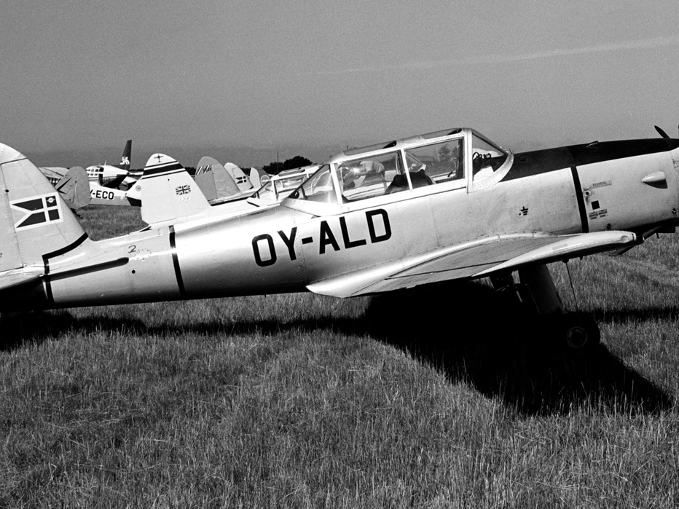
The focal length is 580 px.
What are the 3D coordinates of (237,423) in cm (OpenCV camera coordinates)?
(-73, 122, 417)

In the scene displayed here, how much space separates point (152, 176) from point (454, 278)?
11.0 metres

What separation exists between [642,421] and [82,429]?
392cm

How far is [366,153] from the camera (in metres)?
6.12

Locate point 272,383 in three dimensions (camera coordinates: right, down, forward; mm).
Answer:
(-568, 1093, 4924)

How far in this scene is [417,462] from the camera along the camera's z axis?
3.67m

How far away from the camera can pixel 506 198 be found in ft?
19.8

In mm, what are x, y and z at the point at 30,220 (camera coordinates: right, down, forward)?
(-3395, -376, 6243)

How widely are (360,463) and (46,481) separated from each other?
6.26ft

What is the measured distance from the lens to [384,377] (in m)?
5.10

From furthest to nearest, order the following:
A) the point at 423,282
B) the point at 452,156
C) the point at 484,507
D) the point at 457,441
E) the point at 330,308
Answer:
the point at 330,308
the point at 452,156
the point at 423,282
the point at 457,441
the point at 484,507

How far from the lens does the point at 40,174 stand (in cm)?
636

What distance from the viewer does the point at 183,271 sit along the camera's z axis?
6.00m

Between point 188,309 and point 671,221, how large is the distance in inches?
227

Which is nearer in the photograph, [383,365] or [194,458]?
[194,458]

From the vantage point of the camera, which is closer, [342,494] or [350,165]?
[342,494]

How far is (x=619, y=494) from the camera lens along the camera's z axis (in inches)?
130

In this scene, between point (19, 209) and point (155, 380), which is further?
point (19, 209)

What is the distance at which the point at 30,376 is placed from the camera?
16.4 ft

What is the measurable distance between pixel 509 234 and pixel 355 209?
62.7 inches

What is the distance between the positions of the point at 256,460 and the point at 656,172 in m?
5.17

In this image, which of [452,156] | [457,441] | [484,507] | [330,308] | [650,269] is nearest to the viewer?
[484,507]

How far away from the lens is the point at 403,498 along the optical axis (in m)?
3.25
